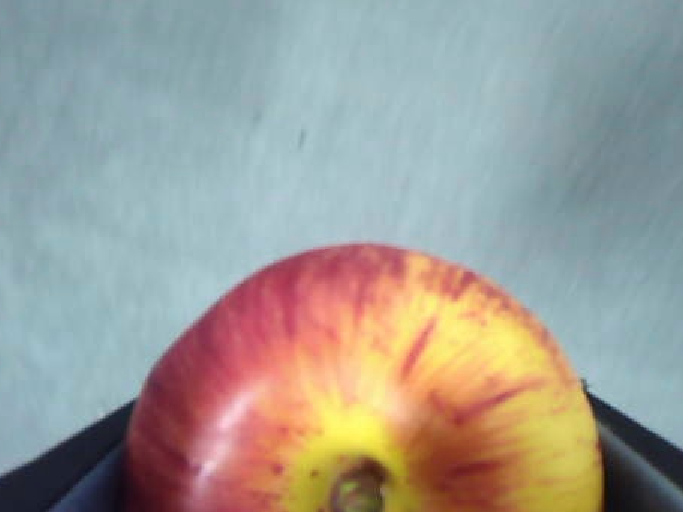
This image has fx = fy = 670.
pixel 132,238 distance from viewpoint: 34.3 cm
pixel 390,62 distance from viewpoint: 33.8 cm
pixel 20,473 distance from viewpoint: 9.3 cm
